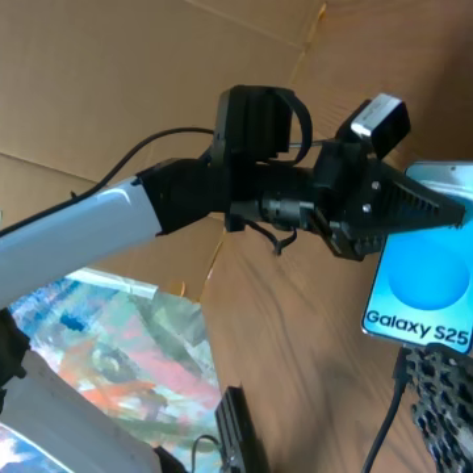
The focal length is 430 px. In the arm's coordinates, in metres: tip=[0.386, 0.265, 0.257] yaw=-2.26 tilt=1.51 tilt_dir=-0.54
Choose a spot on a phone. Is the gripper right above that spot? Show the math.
Phone: pixel (430, 283)
Going straight down, the gripper lands: right of the picture
Gap right in the picture ≈ -0.034 m
Gap up in the picture ≈ 0.168 m
Picture right, in the arm's axes = (cos(yaw), sin(yaw)) = (cos(-2.26), sin(-2.26)) = (-0.636, -0.772)
Picture up, in the arm's axes = (-sin(yaw), cos(yaw)) = (0.772, -0.636)
Move = gap right × picture right + gap up × picture up = -0.034 × (-0.636, -0.772) + 0.168 × (0.772, -0.636) = (0.151, -0.081) m
New position = tip + move = (0.386, 0.265) + (0.151, -0.081) = (0.537, 0.184) m
Distance to move = √(0.151² + (-0.081)²) = 0.171 m
Lined up (within 0.02 m)? 0.171 ≥ 0.02, so no
